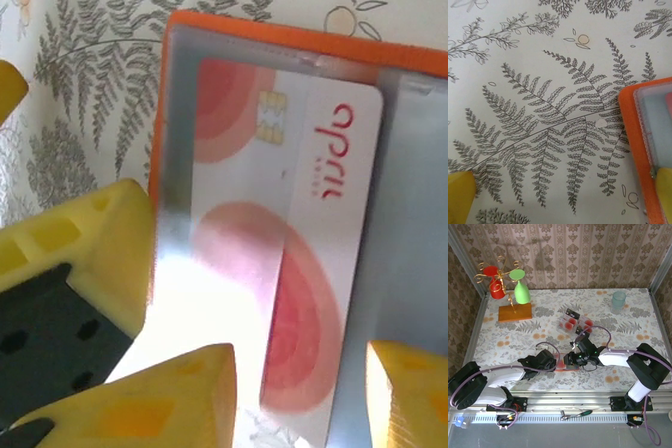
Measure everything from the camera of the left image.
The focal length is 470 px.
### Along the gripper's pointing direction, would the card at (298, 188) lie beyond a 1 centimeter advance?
Yep.

